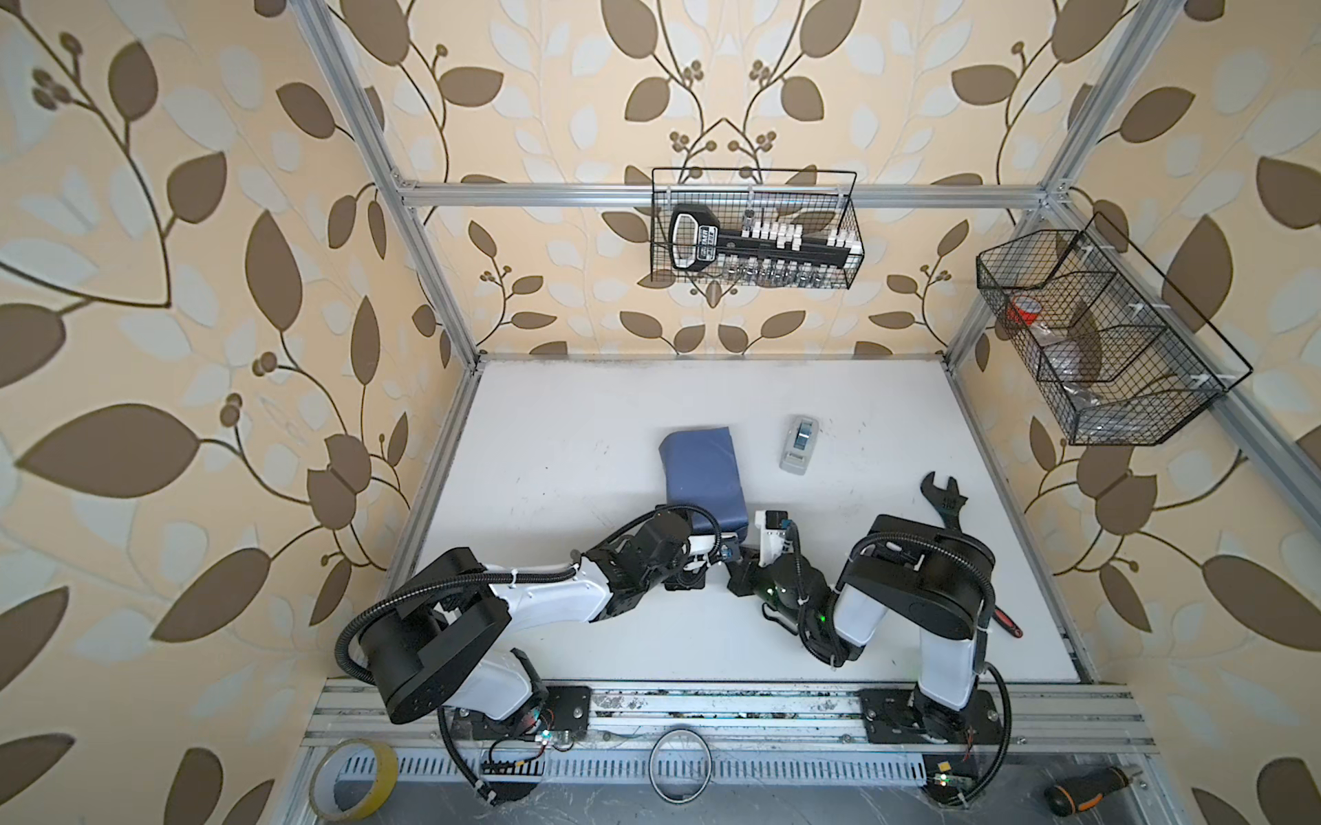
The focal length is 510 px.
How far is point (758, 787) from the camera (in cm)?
70.1
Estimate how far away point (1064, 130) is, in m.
0.854
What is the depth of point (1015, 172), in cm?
90.5
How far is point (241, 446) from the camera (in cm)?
63.4
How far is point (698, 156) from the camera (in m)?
0.891
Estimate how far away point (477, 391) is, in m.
1.179
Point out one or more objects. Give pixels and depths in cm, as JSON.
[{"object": "black socket set holder", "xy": [697, 243], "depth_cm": 85.8}, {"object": "yellow tape roll", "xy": [387, 779], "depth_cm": 71.4}, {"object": "grey cable loop", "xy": [707, 782], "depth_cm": 70.2}, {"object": "orange handled screwdriver", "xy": [1070, 797], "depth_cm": 66.5}, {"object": "black adjustable wrench", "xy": [947, 502], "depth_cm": 96.7}]
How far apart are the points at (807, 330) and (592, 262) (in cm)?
52.2
